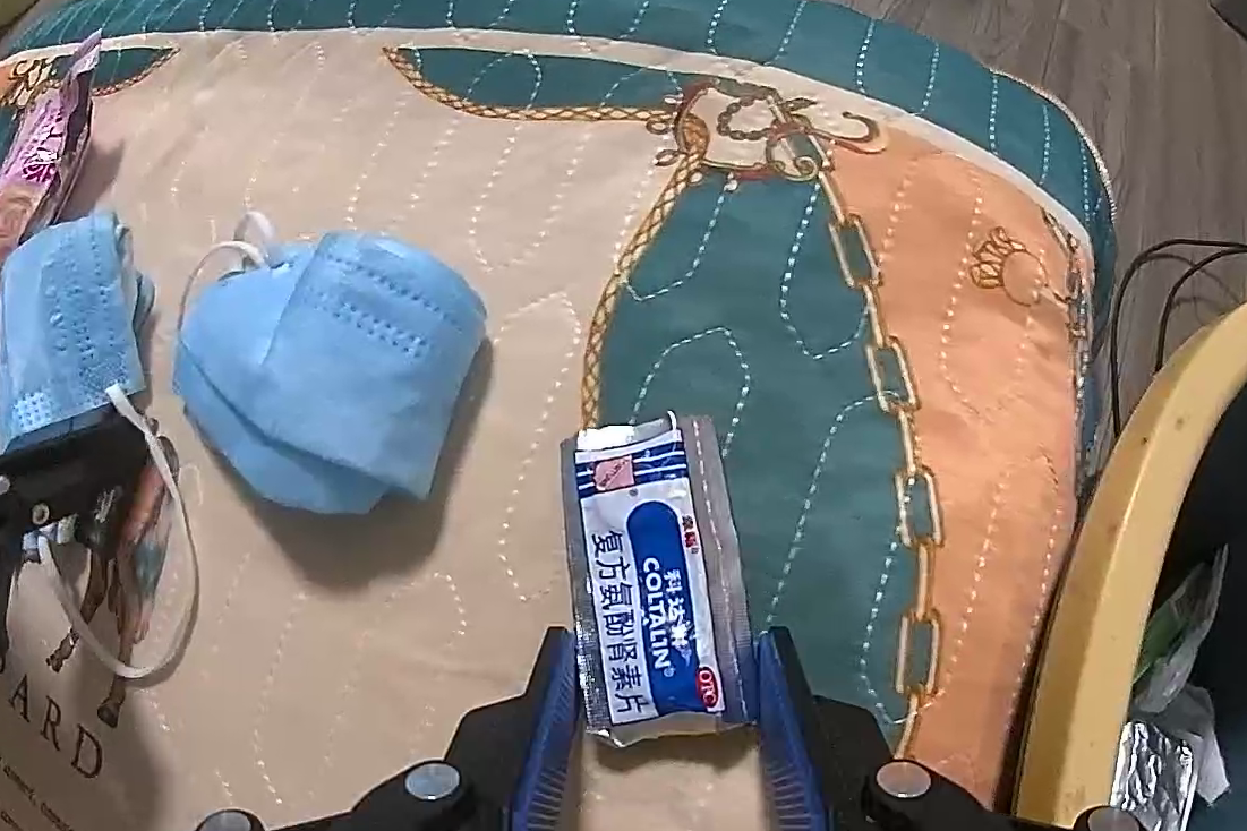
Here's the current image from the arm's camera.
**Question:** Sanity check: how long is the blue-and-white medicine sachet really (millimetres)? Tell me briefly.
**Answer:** Roughly 55 mm at its longest.

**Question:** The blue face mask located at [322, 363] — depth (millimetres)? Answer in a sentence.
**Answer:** The blue face mask located at [322, 363] sits about 115 mm away.

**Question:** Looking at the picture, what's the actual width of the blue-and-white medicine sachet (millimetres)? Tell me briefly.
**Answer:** Maybe 30 mm.

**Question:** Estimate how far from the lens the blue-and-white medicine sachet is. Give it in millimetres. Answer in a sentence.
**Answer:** I'd say 120 mm.

